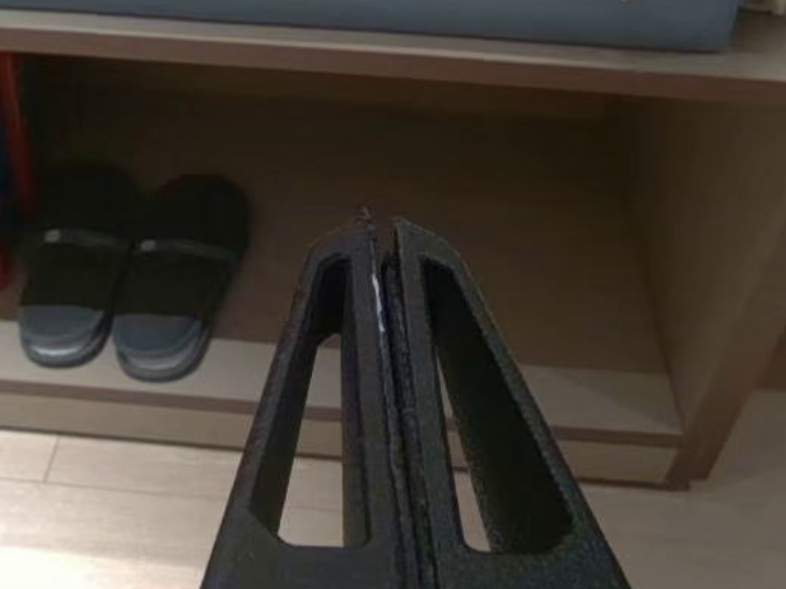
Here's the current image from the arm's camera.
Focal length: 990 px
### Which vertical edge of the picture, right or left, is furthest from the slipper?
right

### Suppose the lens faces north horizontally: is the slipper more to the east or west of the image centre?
west

